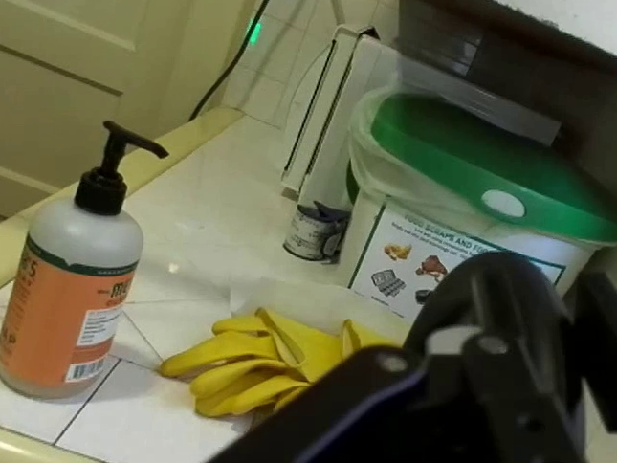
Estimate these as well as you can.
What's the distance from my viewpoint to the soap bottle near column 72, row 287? 44.7 centimeters
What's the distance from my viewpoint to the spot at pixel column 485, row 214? 62.9 centimeters
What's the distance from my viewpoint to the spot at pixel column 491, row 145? 67.6 centimeters
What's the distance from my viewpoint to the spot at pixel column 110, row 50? 154.8 centimeters
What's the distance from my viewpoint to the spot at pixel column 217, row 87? 143.7 centimeters
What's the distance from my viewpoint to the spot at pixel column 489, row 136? 69.6 centimeters
